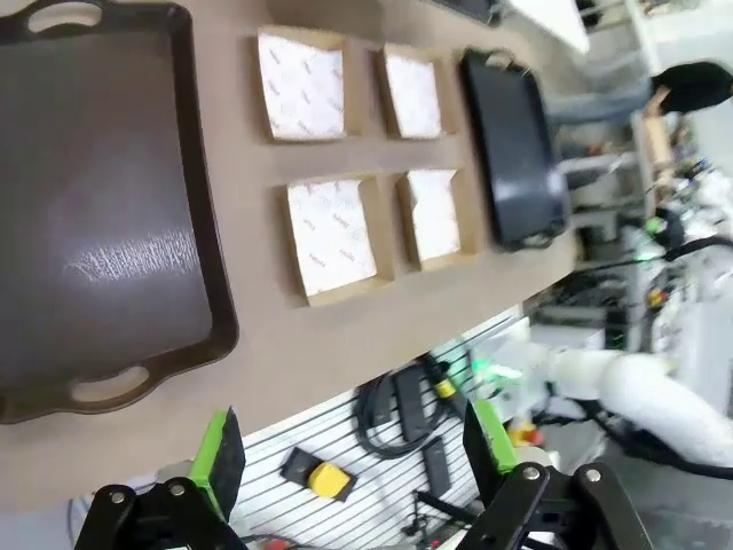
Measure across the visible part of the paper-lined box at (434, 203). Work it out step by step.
Actual size ≈ 14.8 cm
Opposite edges: (429, 168), (445, 266)
Apparent size = √((445 - 429)² + (266 - 168)²) = 99 px
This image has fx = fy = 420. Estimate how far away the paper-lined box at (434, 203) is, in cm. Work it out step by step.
Depth = focal length × actual size / apparent size = 420 × 14.8 / 99 = 62.8 cm
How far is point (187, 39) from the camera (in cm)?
35.9
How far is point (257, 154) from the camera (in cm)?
44.4
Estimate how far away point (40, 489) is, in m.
0.29
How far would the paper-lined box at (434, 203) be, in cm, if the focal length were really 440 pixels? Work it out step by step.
Depth = focal length × actual size / apparent size = 440 × 14.8 / 99 = 65.8 cm
